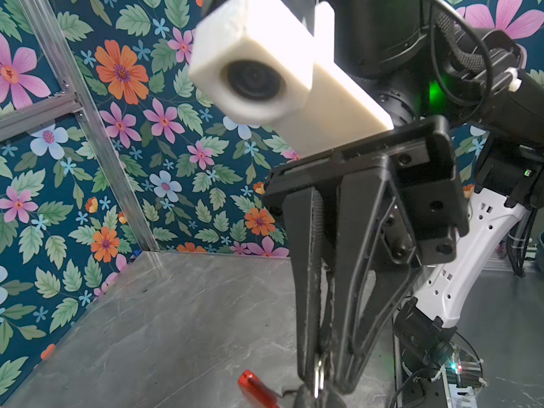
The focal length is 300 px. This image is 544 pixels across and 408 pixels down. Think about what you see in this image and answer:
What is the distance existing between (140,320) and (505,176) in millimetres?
762

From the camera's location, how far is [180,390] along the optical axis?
568mm

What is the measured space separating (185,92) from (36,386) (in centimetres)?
62.7

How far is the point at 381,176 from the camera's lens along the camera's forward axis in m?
0.123

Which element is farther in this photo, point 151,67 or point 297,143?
point 151,67

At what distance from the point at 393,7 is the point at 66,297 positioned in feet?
2.837

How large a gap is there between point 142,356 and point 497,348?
0.705 meters

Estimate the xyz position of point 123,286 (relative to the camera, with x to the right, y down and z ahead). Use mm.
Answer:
(-372, 203, 831)

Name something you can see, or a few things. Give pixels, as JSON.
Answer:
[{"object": "keyring", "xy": [263, 397]}]

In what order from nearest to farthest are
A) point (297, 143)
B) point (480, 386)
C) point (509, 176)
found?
point (297, 143)
point (509, 176)
point (480, 386)

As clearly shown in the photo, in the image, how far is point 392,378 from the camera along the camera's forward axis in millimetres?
501

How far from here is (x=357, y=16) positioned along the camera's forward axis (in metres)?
0.165

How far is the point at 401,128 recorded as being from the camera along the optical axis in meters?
0.135

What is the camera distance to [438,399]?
0.441 m

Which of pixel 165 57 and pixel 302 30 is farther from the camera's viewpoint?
pixel 165 57

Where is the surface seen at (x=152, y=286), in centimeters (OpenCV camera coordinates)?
(-29.6, 20.1, 81.5)

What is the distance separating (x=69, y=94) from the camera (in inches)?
30.21

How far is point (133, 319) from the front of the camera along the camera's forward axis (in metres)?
0.734
